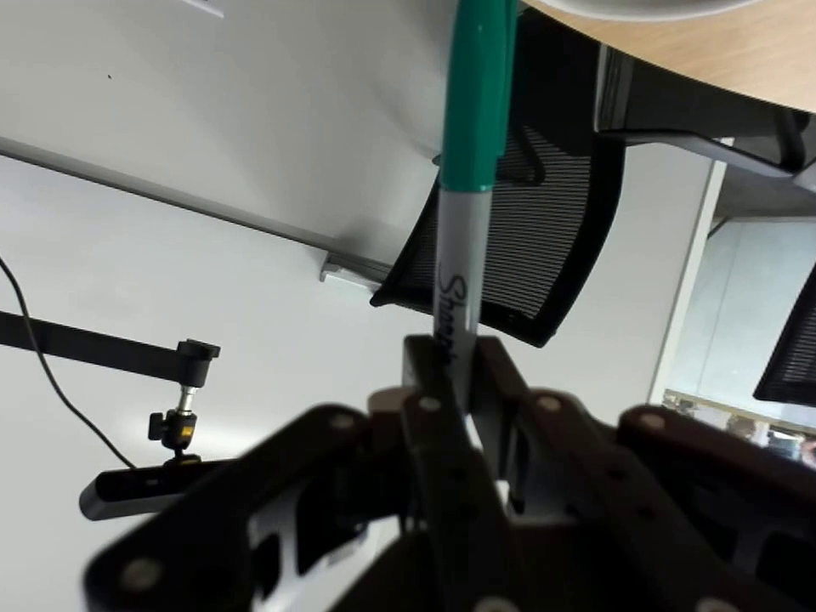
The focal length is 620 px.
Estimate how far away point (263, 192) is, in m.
1.191
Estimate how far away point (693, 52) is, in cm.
41.6
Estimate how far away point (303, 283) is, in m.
1.266
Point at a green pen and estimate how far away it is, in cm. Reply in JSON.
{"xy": [485, 26], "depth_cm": 13.8}
